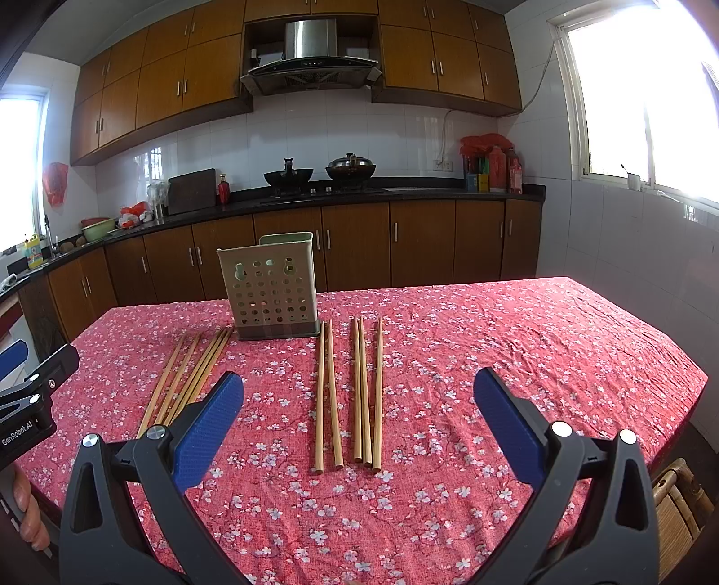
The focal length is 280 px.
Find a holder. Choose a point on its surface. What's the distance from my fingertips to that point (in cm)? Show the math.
Where the fingertips would meet: at (360, 369), depth ≈ 12.9 cm
Holder: at (272, 288), depth ≈ 36.4 cm
Ahead = object depth - fingertip depth = 36.4 - 12.9 = 23.5 cm
Right of the fingertips ≈ -11.8 cm
Down from the fingertips ≈ -4.2 cm
Distance = √(ahead² + right² + down²) = √(23.5² + (-11.8)² + (-4.2)²) = 26.6 cm
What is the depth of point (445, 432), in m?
0.224
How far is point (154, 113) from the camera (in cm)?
115.6
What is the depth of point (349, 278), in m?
1.583
